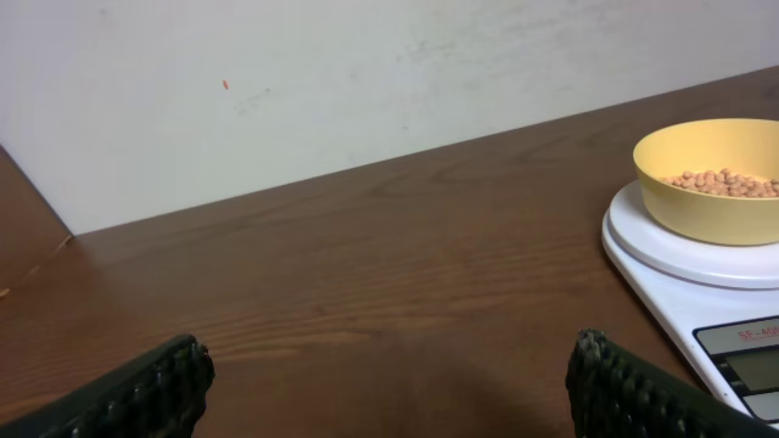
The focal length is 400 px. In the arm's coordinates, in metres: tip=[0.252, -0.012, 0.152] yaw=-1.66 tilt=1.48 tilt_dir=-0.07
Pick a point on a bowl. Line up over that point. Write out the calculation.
Bowl: pixel (712, 178)
Where the gripper would land: below the picture
Offset right in the picture ≈ 0.237 m
Offset up in the picture ≈ 0.220 m
Picture right, in the arm's axes = (cos(yaw), sin(yaw)) = (cos(-1.66), sin(-1.66)) = (-0.089, -0.996)
Picture up, in the arm's axes = (-sin(yaw), cos(yaw)) = (0.996, -0.089)
Move = offset right * picture right + offset up * picture up = 0.237 * (-0.089, -0.996) + 0.220 * (0.996, -0.089) = (0.198, -0.256) m
Goal = tip + move = (0.252, -0.012) + (0.198, -0.256) = (0.450, -0.268) m
Distance to move = sqrt(0.198^2 + (-0.256)^2) = 0.324 m
Lined up before moving (within 0.02 m)? 0.324 >= 0.02, so no
